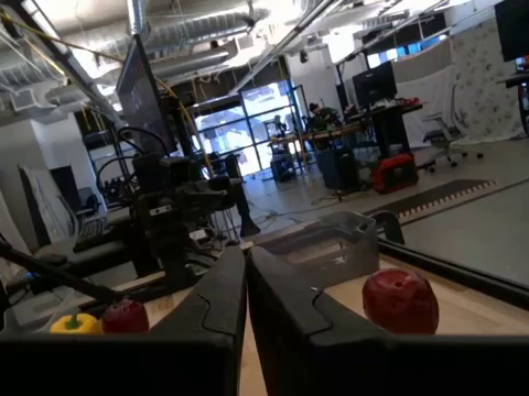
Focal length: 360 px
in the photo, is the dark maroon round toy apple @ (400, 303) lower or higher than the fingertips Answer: lower
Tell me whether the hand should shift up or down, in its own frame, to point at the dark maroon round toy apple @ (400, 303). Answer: down
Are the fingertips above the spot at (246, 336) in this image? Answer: yes
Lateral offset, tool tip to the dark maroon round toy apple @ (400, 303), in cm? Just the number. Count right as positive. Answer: +17.6
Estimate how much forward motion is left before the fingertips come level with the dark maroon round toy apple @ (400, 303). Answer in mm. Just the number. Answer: 201
